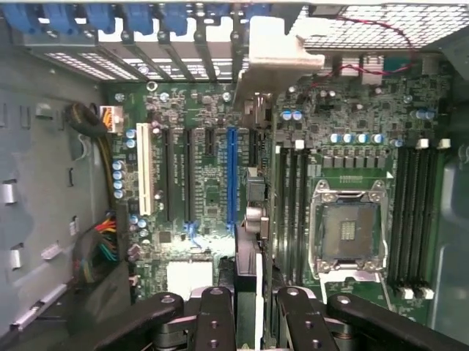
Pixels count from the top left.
Tell me how far into the scene the green motherboard sits, measured from the camera.
A: 55.2 cm
B: 28.1 cm
B: 28.1 cm
the empty processor socket, width
A: 7.4 cm
B: 11.2 cm
C: 26.1 cm
D: 17.1 cm
A: 7.4 cm
